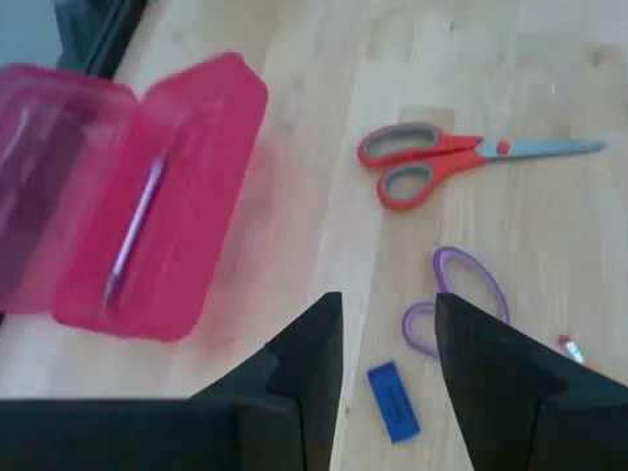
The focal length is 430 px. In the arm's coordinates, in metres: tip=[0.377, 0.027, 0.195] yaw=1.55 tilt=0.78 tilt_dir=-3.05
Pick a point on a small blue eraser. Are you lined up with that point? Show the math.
Small blue eraser: at (385, 381)
Going straight down, the gripper lands at: (402, 384)
Offset right in the image ≈ -0.011 m
Offset up in the image ≈ 0.003 m
Image right, in the arm's axes = (cos(yaw), sin(yaw)) = (cos(1.55), sin(1.55)) = (0.021, 1.000)
Image up, in the arm's axes = (-sin(yaw), cos(yaw)) = (-1.000, 0.021)
Move = offset right * image right + offset up * image up = -0.011 * (0.021, 1.000) + 0.003 * (-1.000, 0.021) = (-0.003, -0.011) m
Goal = tip + move = (0.377, 0.027) + (-0.003, -0.011) = (0.374, 0.016) m
Length of the move = sqrt((-0.003)^2 + (-0.011)^2) = 0.011 m
Lined up (within 0.02 m)? 0.011 < 0.02, so yes
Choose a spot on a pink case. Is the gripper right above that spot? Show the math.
Pink case: at (42, 164)
Going straight down, the gripper lands at: (402, 384)
Offset right in the image ≈ -0.315 m
Offset up in the image ≈ 0.192 m
Image right, in the arm's axes = (cos(yaw), sin(yaw)) = (cos(1.55), sin(1.55)) = (0.021, 1.000)
Image up, in the arm's axes = (-sin(yaw), cos(yaw)) = (-1.000, 0.021)
Move = offset right * image right + offset up * image up = -0.315 * (0.021, 1.000) + 0.192 * (-1.000, 0.021) = (-0.199, -0.311) m
Goal = tip + move = (0.377, 0.027) + (-0.199, -0.311) = (0.178, -0.284) m
Length of the move = sqrt((-0.199)^2 + (-0.311)^2) = 0.369 m
Lined up (within 0.02 m)? 0.369 >= 0.02, so no
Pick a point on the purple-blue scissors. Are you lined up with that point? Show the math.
Purple-blue scissors: at (446, 254)
Going straight down, the gripper lands at: (402, 384)
Offset right in the image ≈ 0.038 m
Offset up in the image ≈ 0.090 m
Image right, in the arm's axes = (cos(yaw), sin(yaw)) = (cos(1.55), sin(1.55)) = (0.021, 1.000)
Image up, in the arm's axes = (-sin(yaw), cos(yaw)) = (-1.000, 0.021)
Move = offset right * image right + offset up * image up = 0.038 * (0.021, 1.000) + 0.090 * (-1.000, 0.021) = (-0.089, 0.040) m
Goal = tip + move = (0.377, 0.027) + (-0.089, 0.040) = (0.288, 0.067) m
Length of the move = sqrt((-0.089)^2 + 0.040^2) = 0.098 m
Lined up (within 0.02 m)? 0.098 >= 0.02, so no
